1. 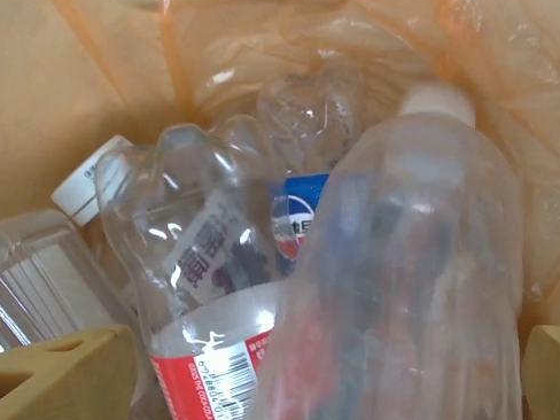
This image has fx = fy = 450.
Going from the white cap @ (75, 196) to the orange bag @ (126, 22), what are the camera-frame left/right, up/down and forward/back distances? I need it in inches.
right by 1, up by 3, back by 0
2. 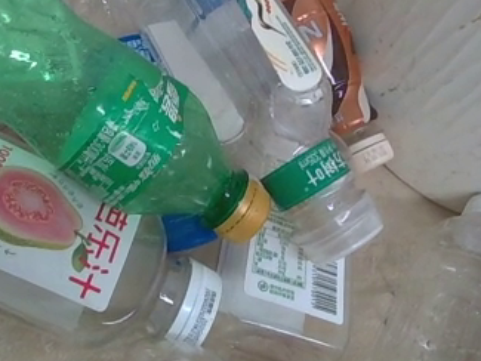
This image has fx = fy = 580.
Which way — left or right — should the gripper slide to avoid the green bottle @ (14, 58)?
right
